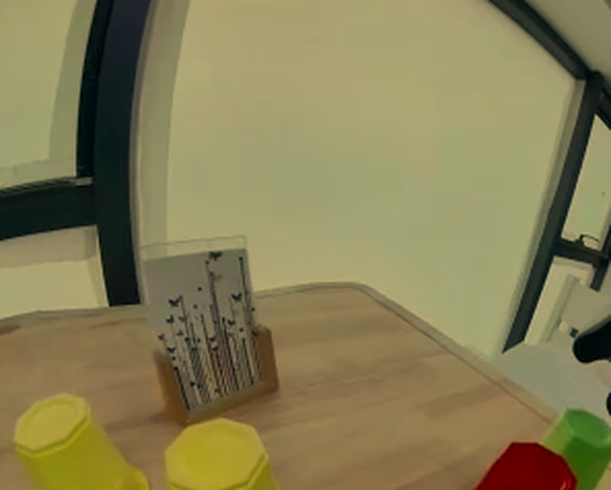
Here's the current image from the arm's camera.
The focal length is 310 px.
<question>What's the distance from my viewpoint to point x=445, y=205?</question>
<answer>Close to 110.2 cm.</answer>
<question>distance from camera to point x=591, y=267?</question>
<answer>Approximately 150.2 cm.</answer>
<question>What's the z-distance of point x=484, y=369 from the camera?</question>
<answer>33.5 cm or so.</answer>
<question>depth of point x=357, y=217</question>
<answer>I'd say 101.0 cm.</answer>
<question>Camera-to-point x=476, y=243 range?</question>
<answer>About 119.1 cm from the camera.</answer>
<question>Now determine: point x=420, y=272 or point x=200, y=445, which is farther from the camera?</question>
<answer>point x=420, y=272</answer>
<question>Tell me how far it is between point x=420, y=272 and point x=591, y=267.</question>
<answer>roughly 142.1 cm</answer>
